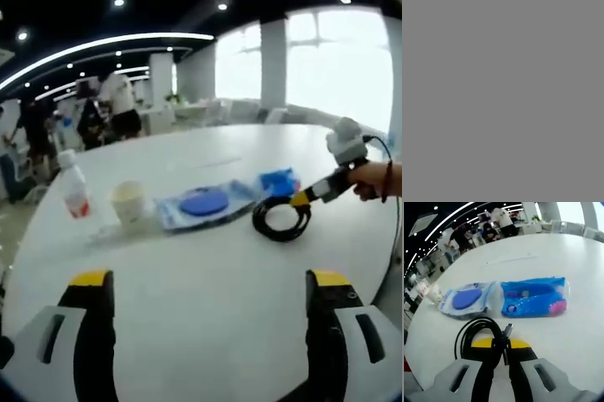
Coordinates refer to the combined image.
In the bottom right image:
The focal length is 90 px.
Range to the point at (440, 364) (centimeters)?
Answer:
It's roughly 13.3 centimeters from the lens.
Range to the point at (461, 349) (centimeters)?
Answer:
It's roughly 14.6 centimeters from the lens.
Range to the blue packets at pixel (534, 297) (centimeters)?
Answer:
It's roughly 16.9 centimeters from the lens.
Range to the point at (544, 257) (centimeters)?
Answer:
It's roughly 28.8 centimeters from the lens.
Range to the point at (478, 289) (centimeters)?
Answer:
It's roughly 25.2 centimeters from the lens.
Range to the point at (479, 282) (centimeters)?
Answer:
It's roughly 29.6 centimeters from the lens.
